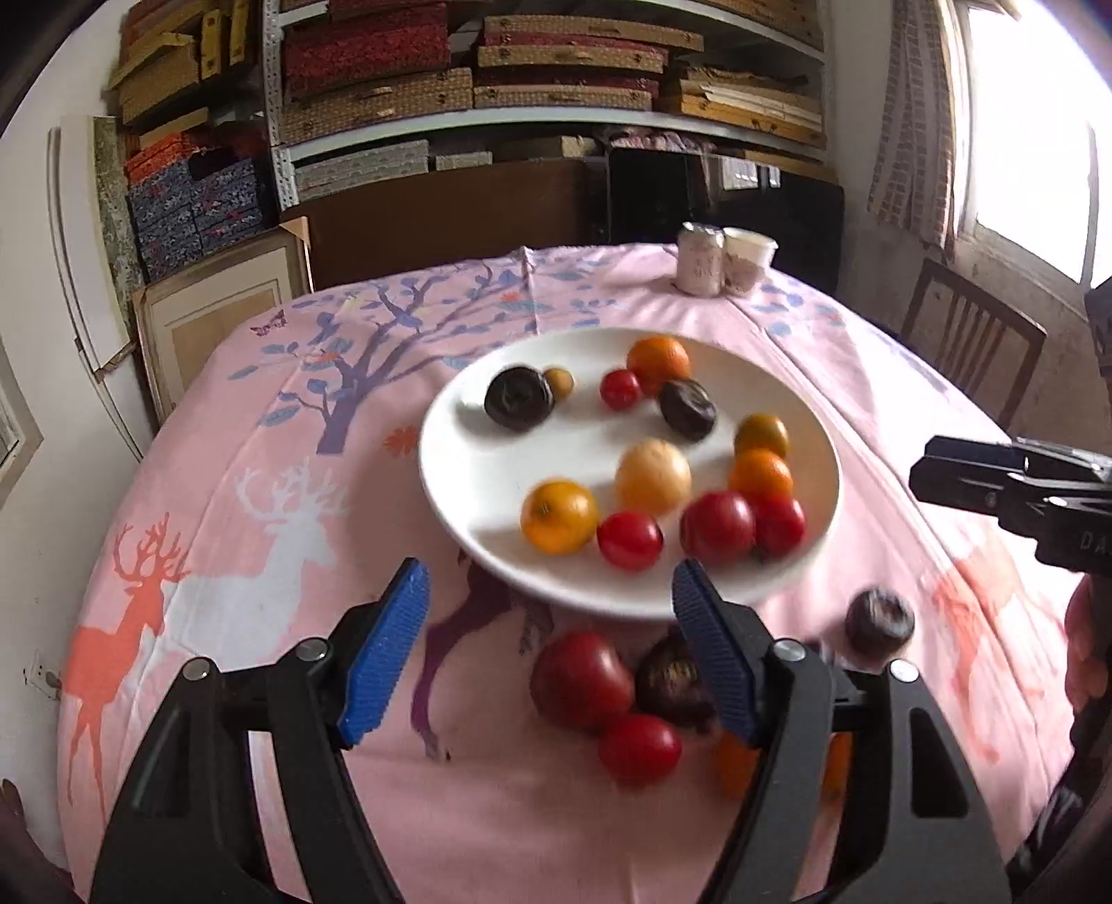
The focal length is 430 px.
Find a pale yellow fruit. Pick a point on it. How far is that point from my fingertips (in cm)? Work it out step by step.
Where the fingertips would meet: at (549, 569), depth ≈ 13.1 cm
Pale yellow fruit: at (652, 475), depth ≈ 21.4 cm
Ahead = object depth - fingertip depth = 21.4 - 13.1 = 8.3 cm
Right of the fingertips ≈ 5.2 cm
Down from the fingertips ≈ -2.6 cm
Distance = sqrt(ahead^2 + right^2 + down^2) = sqrt(8.3^2 + 5.2^2 + (-2.6)^2) = 10.1 cm
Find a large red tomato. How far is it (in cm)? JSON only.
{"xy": [580, 681], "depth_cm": 13.7}
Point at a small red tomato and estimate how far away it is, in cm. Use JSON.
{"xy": [640, 750], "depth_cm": 12.5}
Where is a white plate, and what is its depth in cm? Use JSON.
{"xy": [486, 479], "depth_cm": 25.0}
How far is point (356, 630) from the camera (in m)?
0.081
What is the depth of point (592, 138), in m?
1.108
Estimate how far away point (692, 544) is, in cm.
19.0
